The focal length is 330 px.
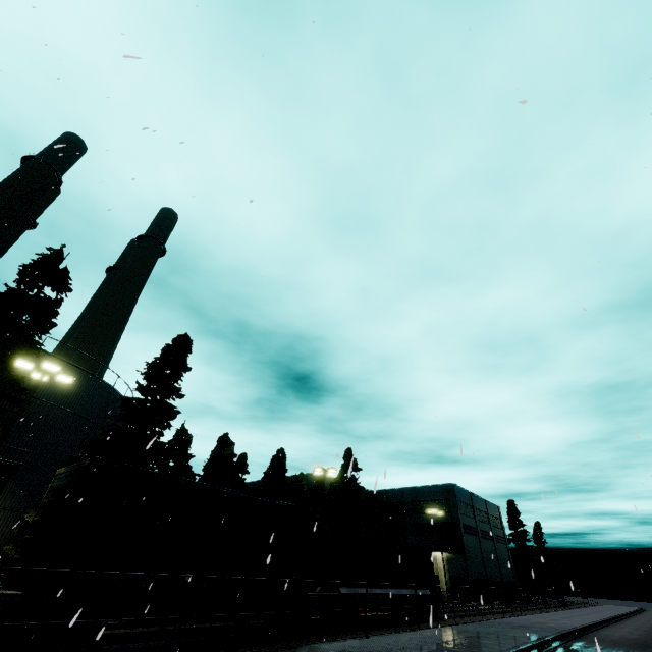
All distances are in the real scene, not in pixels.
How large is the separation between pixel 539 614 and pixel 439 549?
19381 mm

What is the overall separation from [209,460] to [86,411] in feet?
73.0

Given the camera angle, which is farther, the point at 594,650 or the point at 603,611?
the point at 603,611

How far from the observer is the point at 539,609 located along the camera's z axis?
38531 millimetres

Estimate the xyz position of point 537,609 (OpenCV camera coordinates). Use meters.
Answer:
(24.72, 33.18, 38.12)

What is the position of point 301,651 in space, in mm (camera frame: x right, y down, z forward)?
(-898, 11716, 11734)

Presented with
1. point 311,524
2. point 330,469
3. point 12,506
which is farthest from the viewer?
point 330,469

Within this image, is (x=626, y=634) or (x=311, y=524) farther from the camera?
(x=626, y=634)

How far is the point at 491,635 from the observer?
18172 millimetres

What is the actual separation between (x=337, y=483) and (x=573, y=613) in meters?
29.9

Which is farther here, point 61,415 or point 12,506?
point 61,415

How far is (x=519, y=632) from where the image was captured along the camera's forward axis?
1998 cm

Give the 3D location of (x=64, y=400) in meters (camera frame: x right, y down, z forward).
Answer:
(-18.42, 5.28, 22.98)

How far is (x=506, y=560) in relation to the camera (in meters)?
61.7

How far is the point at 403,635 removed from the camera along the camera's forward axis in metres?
16.4

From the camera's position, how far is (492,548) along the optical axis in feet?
191

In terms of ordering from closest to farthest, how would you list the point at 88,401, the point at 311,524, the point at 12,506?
1. the point at 311,524
2. the point at 12,506
3. the point at 88,401

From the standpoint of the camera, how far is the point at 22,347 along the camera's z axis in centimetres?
1916

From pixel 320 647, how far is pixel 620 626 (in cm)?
3605

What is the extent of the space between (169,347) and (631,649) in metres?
34.6

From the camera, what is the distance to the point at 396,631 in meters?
18.2

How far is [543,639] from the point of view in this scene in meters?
17.7

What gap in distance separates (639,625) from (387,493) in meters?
34.3
